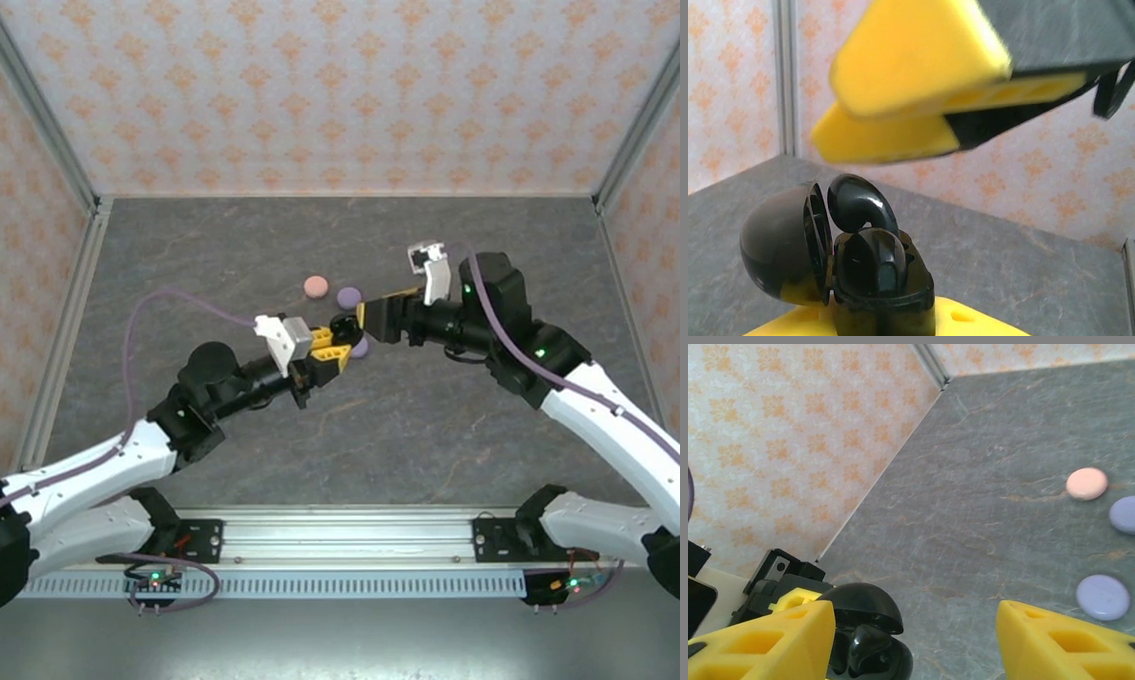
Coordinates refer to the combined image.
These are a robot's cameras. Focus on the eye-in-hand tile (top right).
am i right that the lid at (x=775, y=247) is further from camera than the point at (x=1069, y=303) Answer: no
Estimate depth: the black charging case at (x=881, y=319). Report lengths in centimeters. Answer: 6.4cm
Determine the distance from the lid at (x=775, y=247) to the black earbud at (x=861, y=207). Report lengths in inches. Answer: 0.8in
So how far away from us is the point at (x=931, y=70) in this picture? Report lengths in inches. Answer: 3.1in
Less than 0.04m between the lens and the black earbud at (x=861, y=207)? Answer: no
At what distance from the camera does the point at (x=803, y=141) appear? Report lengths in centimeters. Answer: 88.4cm
